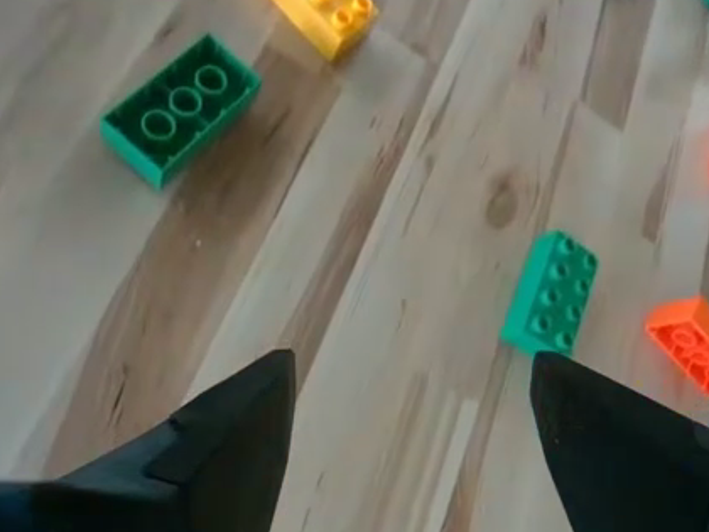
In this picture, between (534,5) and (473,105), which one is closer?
(473,105)

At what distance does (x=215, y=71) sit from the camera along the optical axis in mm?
244

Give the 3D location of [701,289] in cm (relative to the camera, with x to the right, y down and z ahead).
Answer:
(23.0, 1.6, 35.2)

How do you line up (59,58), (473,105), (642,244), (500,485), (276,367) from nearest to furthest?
(276,367) → (59,58) → (500,485) → (473,105) → (642,244)

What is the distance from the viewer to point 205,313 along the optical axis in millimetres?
238

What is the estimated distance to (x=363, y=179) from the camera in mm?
282

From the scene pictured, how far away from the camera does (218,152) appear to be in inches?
10.16

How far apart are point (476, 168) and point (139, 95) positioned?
0.583ft

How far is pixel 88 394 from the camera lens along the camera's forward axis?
0.21 meters

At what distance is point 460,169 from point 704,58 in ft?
0.85

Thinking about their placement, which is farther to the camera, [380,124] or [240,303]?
[380,124]

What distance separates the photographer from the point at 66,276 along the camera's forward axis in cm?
22.3

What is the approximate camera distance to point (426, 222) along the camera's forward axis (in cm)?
28.9

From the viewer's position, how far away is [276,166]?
26.7 cm

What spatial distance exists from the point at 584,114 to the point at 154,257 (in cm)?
27.9

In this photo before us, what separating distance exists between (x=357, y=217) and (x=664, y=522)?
0.721 feet

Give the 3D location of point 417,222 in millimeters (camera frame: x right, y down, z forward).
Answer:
(33, -23, 287)

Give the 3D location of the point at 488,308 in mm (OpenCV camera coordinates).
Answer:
(72, 23, 289)

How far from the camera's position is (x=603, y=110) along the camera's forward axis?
14.12 inches

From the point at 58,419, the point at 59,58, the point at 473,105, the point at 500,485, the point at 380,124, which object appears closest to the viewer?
the point at 58,419

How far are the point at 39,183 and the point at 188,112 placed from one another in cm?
6.7

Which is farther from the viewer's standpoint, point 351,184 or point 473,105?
point 473,105

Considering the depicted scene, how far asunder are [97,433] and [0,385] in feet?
0.13
